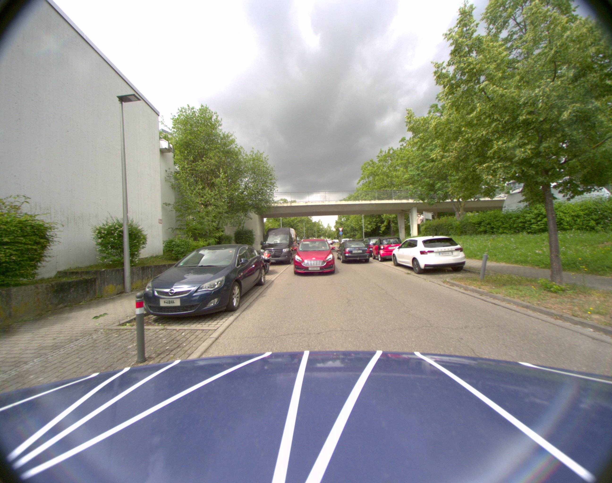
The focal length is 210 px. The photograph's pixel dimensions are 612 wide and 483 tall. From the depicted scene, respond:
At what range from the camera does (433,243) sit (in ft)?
27.1

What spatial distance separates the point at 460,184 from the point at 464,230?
12.6 m

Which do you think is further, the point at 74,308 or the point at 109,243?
the point at 109,243

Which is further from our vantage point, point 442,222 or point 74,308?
point 442,222

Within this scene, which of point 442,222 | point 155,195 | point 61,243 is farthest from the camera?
point 442,222

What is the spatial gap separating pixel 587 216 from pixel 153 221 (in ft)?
62.2

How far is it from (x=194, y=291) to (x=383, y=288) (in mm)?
5651

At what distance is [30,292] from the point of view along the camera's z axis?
190 inches

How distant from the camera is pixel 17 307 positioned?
4.31 meters

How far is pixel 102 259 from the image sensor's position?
24.4 feet

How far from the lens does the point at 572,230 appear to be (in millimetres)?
9337

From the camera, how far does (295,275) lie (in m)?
9.65

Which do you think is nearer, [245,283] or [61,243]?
[245,283]

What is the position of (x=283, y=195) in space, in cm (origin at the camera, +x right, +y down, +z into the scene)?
(-262, -542, 2393)

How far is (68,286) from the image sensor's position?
5.38 meters

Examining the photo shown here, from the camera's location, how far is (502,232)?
40.9ft

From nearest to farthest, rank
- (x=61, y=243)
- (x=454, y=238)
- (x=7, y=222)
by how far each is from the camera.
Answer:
(x=7, y=222) < (x=61, y=243) < (x=454, y=238)

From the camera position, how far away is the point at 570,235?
9026 millimetres

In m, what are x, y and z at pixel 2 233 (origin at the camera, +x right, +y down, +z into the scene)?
(-5.91, -0.20, 4.16)

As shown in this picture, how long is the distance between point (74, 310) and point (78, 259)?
2.15 meters

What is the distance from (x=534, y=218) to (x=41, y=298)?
59.8 ft

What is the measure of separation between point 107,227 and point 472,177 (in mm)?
10228

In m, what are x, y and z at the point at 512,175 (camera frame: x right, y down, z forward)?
(4.05, -1.35, 4.23)
